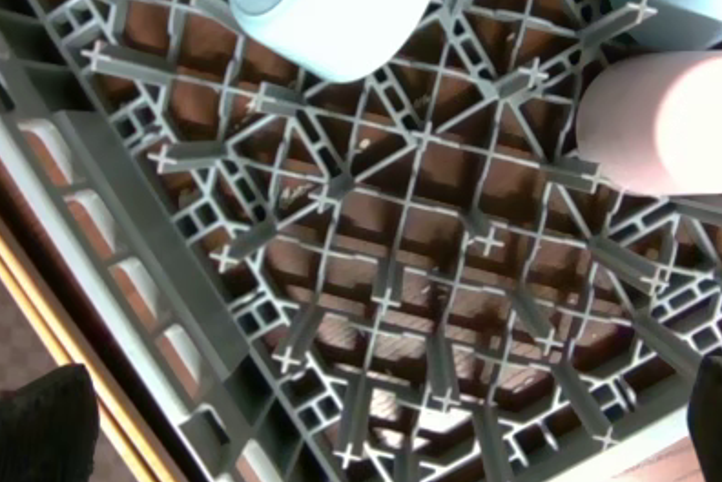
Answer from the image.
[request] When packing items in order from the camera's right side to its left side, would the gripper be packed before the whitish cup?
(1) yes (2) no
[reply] 2
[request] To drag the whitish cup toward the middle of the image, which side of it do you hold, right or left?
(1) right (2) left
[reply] 2
